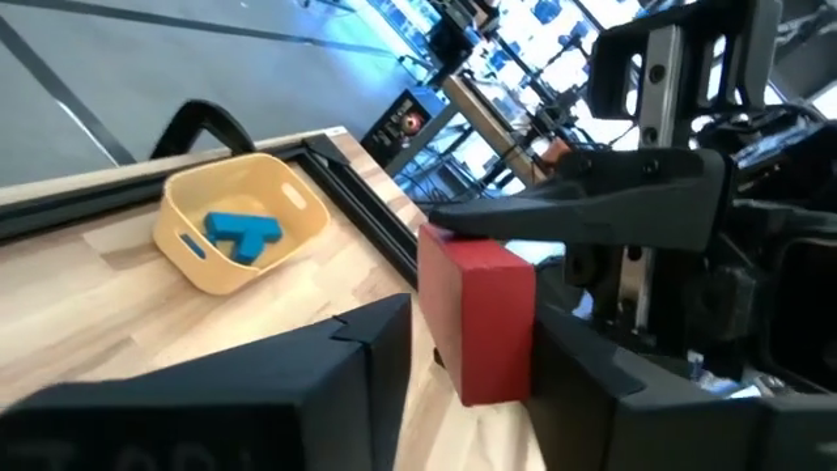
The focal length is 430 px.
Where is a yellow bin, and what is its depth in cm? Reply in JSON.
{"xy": [249, 183], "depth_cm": 44.9}
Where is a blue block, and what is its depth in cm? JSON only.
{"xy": [228, 224], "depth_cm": 40.0}
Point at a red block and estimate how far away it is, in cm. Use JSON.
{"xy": [475, 276], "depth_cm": 8.4}
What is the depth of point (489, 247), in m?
0.102
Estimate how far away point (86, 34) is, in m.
1.627
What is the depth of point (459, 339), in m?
0.088
